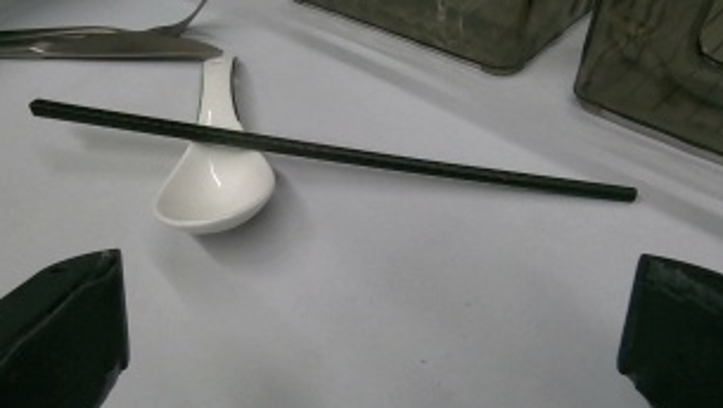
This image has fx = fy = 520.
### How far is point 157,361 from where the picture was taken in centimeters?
It's roughly 15.1 centimeters from the lens.

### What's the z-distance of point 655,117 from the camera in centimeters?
Estimated at 18.7 centimeters.

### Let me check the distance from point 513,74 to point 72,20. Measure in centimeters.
~27.9 centimeters

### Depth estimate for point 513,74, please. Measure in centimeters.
The camera is 22.6 centimeters from point 513,74.

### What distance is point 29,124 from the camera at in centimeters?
I'd say 24.9 centimeters.

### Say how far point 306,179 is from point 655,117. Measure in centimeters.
roughly 12.4 centimeters

